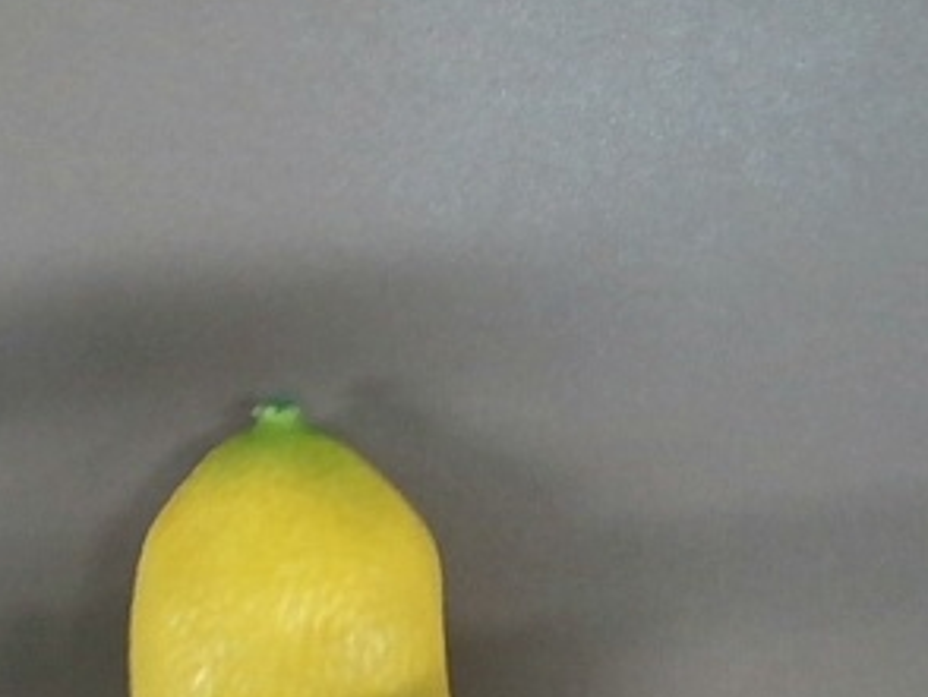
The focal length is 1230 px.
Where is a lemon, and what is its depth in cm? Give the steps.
Pixel: (288, 607)
Endpoints: (130, 654), (443, 654)
Size in the image = 443 - 130 = 313 px
Real size ≈ 5.5 cm
Depth = focal length * real size / size in the image = 1230 * 5.5 / 313 = 21.6 cm
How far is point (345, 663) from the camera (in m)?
0.205
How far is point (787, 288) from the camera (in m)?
0.248
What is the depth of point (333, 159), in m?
0.247
